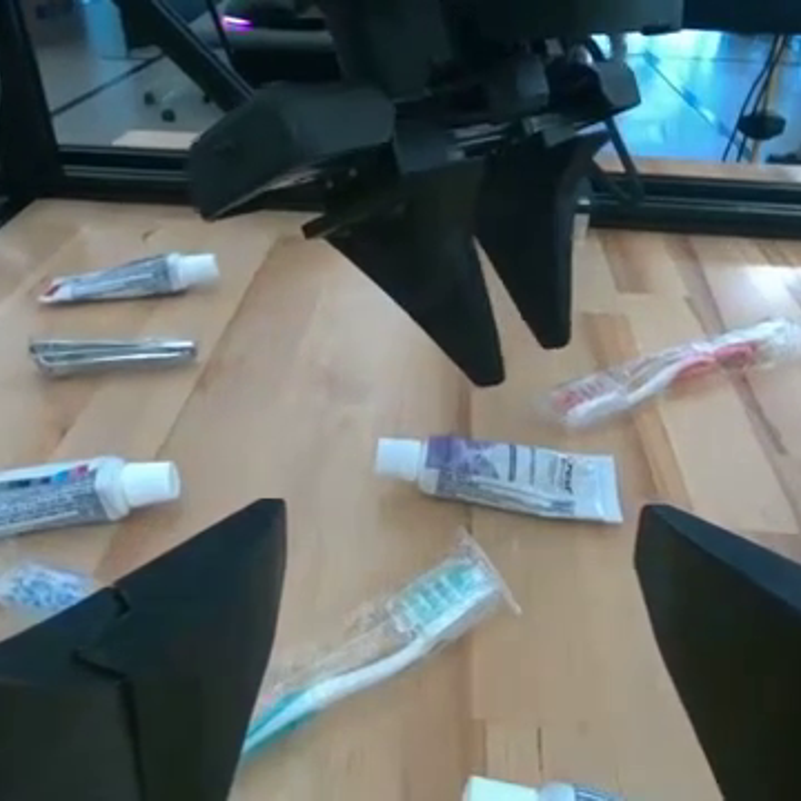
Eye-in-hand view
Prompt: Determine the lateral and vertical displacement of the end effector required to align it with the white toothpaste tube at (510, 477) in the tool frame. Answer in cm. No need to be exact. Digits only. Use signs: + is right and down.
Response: (3, 7)

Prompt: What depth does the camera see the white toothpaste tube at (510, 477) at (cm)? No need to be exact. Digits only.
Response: 29

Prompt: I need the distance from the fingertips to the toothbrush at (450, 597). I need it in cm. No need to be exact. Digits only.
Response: 14

